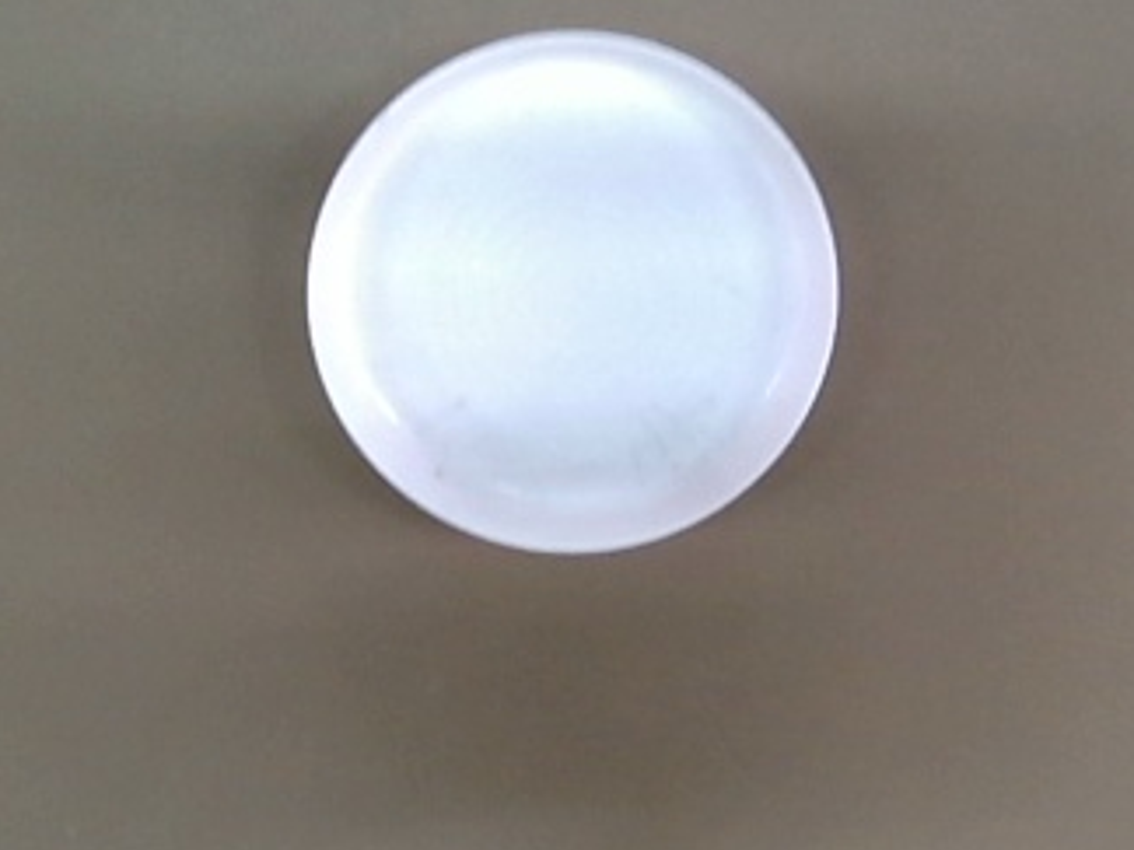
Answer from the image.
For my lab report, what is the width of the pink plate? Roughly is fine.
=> about 7 in
